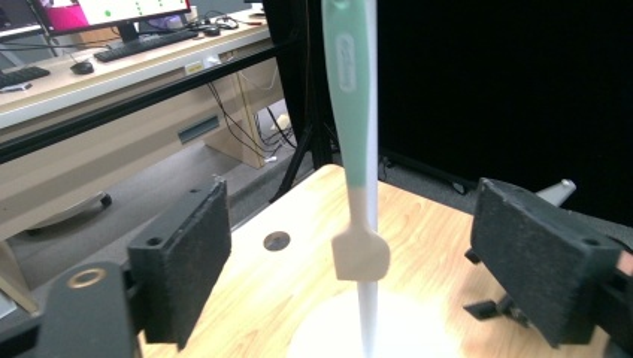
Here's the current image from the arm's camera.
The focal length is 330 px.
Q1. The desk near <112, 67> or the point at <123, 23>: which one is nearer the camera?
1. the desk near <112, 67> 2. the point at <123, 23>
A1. 1. the desk near <112, 67>

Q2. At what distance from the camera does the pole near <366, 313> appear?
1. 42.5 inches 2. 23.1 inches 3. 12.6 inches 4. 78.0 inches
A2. 3. 12.6 inches

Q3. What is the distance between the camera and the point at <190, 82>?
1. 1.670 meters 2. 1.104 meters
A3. 2. 1.104 meters

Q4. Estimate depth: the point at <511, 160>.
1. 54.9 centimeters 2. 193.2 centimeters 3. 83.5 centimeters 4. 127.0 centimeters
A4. 4. 127.0 centimeters

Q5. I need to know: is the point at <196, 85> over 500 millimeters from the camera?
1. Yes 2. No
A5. 1. Yes

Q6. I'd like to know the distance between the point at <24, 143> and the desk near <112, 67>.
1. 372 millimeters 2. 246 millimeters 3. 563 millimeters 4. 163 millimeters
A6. 3. 563 millimeters

